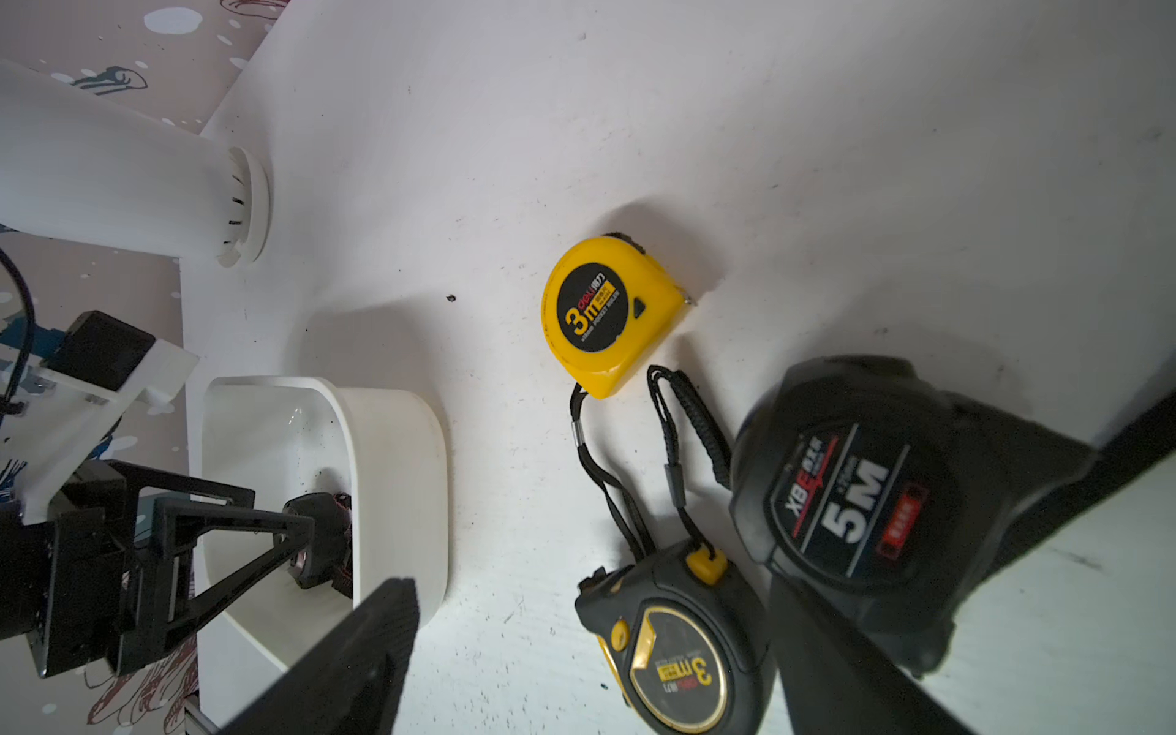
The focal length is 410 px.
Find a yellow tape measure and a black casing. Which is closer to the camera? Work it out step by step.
Yellow tape measure: pixel (614, 302), depth ~ 16.9 cm
Black casing: pixel (1006, 460), depth ~ 9.9 cm
Depths: 9.9 < 16.9
Closer to the camera: black casing
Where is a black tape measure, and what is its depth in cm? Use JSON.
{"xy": [675, 618], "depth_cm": 14.6}
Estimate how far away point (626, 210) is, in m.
0.20
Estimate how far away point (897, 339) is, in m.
0.14
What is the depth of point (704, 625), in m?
0.14
